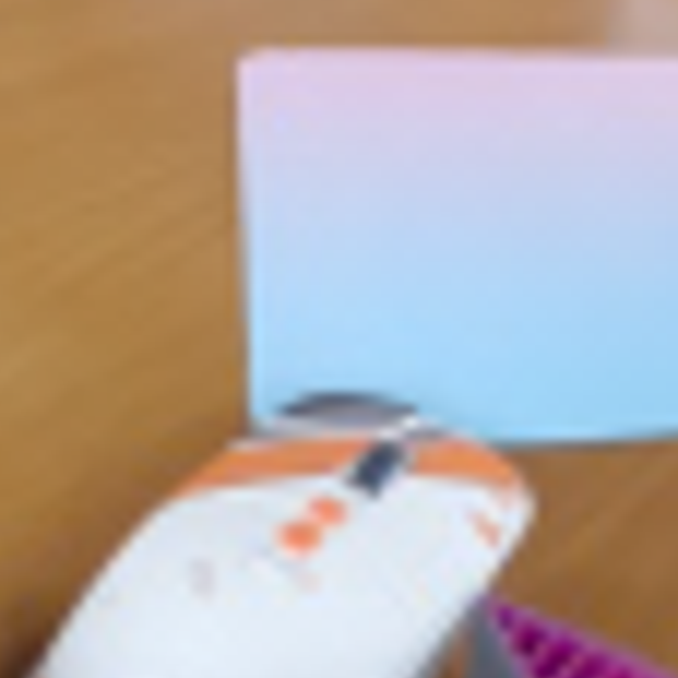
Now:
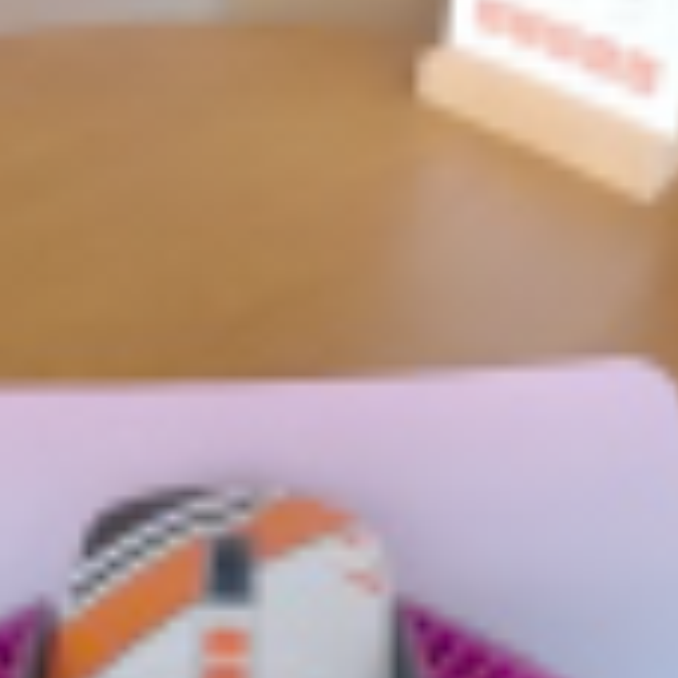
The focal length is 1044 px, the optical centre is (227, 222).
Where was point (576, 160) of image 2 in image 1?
out of view
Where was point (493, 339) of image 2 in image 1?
out of view
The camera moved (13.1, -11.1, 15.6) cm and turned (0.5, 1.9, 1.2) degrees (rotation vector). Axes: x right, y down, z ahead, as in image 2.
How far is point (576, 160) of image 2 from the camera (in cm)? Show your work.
Match in image 1: out of view, so can't triangulate
Estimated depth ≈ 35.4 cm
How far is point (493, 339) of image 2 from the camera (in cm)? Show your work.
Match in image 1: out of view, so can't triangulate
Estimated depth ≈ 28.0 cm
